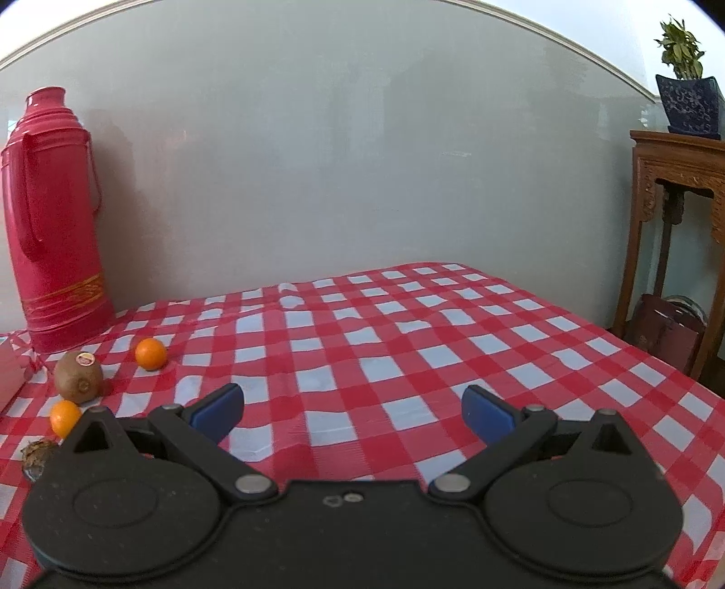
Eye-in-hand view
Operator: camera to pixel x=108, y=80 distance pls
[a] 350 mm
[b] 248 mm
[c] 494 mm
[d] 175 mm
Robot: [a]
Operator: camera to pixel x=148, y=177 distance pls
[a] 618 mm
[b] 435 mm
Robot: [b]
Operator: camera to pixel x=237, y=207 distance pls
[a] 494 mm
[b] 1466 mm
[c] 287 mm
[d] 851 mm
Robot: [a]
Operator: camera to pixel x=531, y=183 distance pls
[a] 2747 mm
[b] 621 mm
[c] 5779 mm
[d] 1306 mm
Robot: [b]
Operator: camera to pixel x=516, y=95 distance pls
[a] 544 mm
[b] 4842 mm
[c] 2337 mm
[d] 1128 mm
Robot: [a]
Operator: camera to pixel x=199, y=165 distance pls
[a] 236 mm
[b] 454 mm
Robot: [b]
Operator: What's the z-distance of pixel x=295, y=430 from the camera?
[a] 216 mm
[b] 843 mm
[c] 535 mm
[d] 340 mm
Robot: [a]
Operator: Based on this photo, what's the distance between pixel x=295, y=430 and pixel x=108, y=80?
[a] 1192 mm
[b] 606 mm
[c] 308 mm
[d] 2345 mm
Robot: [b]
